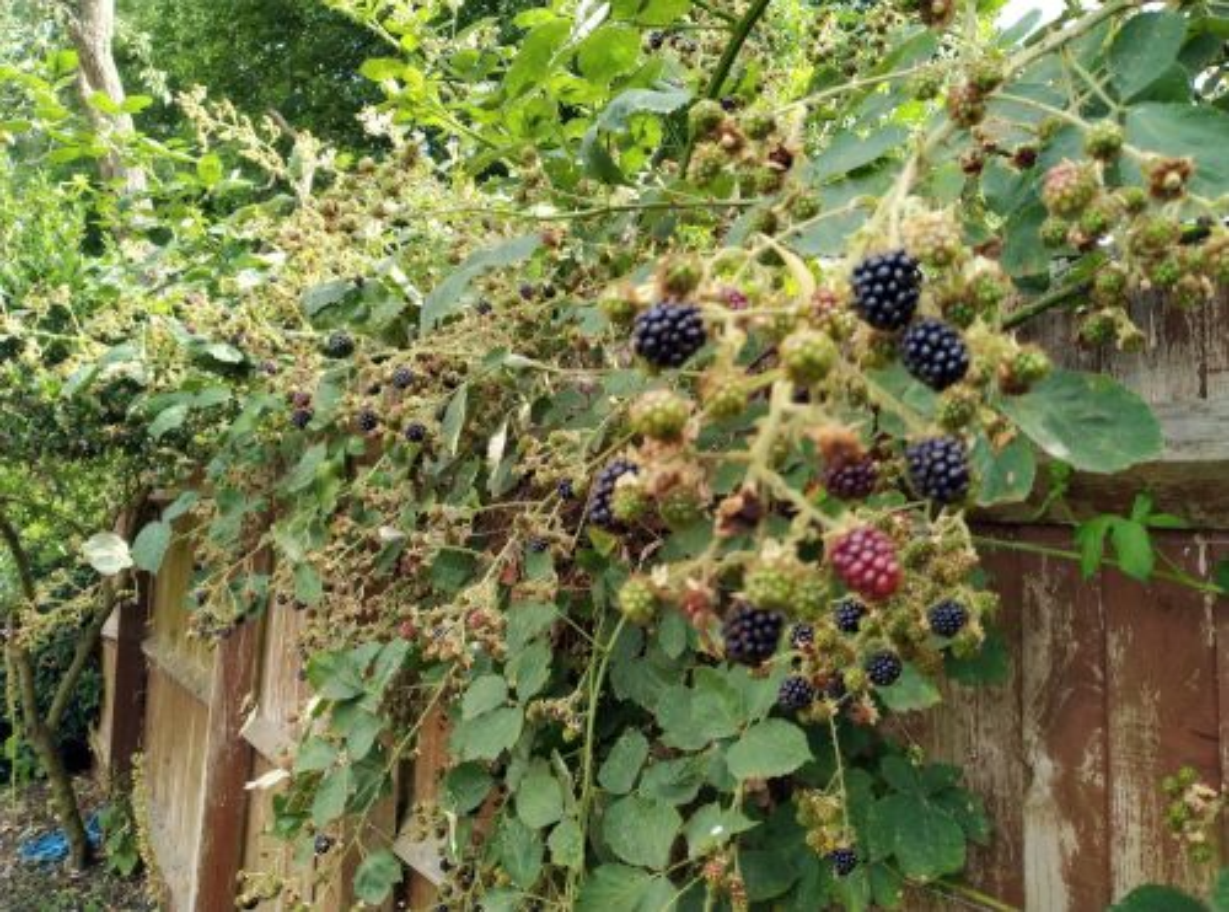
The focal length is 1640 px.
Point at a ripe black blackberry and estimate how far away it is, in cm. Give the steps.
Location: (886, 288)
Endpoints: (878, 328), (895, 251)
Span in the image = √((895 − 878)² + (328 − 251)²) = 79 px
Real span ≈ 2.6 cm
Distance = focal length × real span ÷ span in the image = 1640 × 2.6 ÷ 79 = 54.0 cm
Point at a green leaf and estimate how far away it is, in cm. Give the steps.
Location: (1087, 421)
Endpoints: (1004, 399), (1161, 443)
Span in the image = √((1161 − 1004)² + (443 − 399)²) = 163 px
Real span ≈ 6.2 cm
Distance = focal length × real span ÷ span in the image = 1640 × 6.2 ÷ 163 = 62.4 cm
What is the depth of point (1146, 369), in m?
0.780
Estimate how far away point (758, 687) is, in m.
0.839
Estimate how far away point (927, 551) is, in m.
0.697
